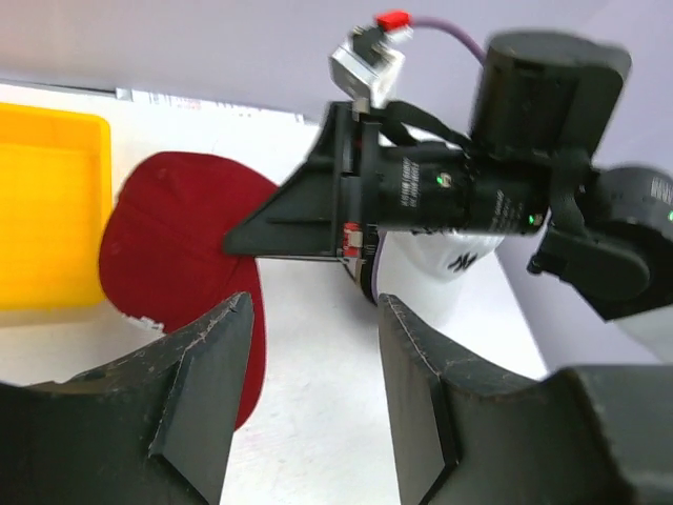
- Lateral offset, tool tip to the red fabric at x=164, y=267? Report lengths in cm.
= 11 to the left
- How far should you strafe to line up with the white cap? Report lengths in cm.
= 12 to the right
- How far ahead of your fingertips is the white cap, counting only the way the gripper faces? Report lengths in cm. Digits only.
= 24
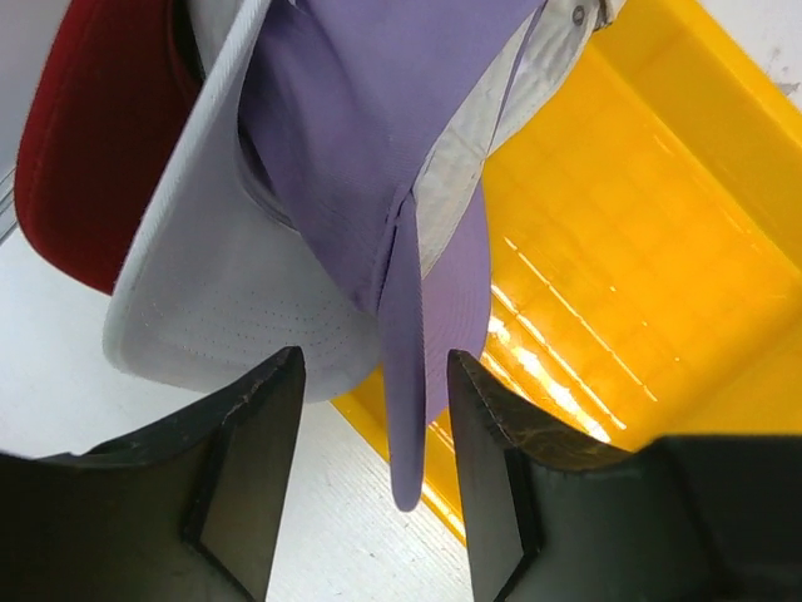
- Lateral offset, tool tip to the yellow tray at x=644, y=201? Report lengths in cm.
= 15 to the right
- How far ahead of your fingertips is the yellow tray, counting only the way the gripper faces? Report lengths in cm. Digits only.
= 14
